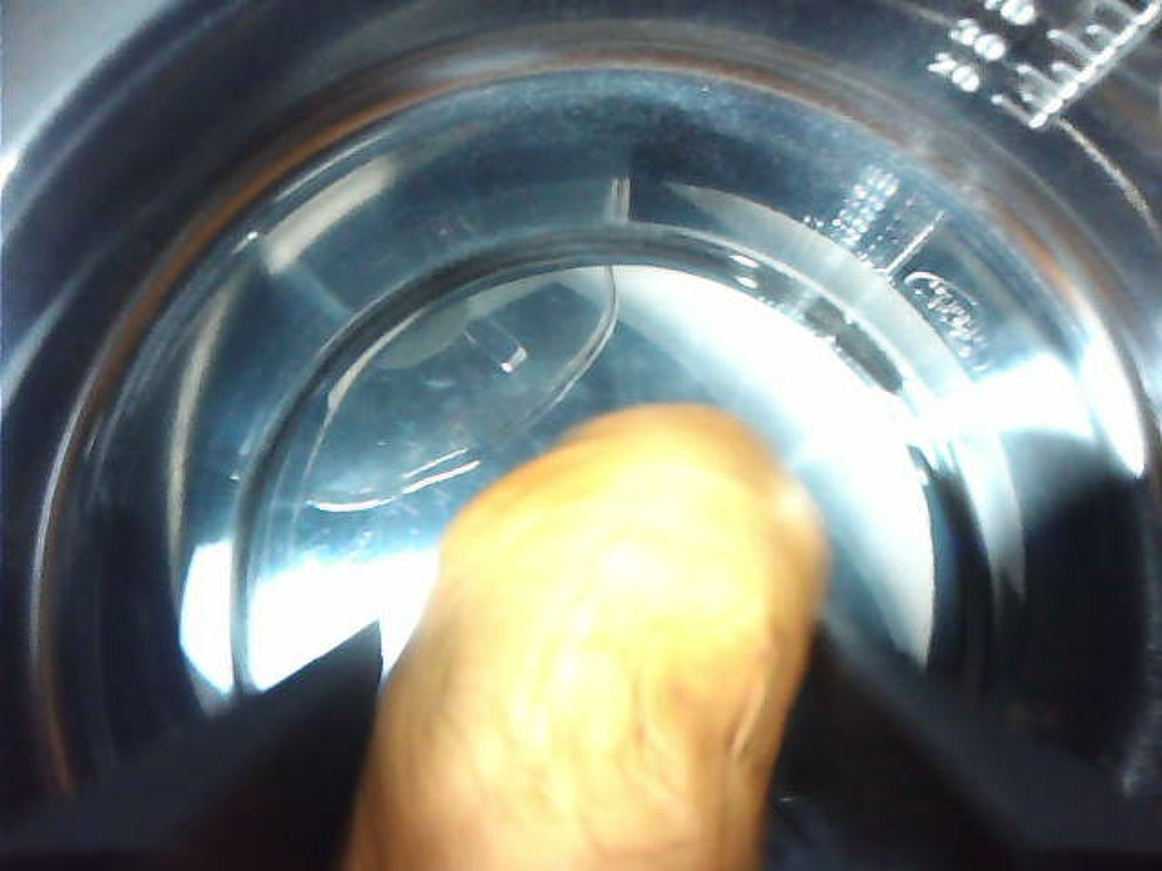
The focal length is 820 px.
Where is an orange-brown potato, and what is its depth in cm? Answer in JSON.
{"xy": [594, 681], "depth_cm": 8.2}
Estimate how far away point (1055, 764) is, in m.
0.081
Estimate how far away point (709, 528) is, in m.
0.086
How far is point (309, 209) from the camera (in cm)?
13.8
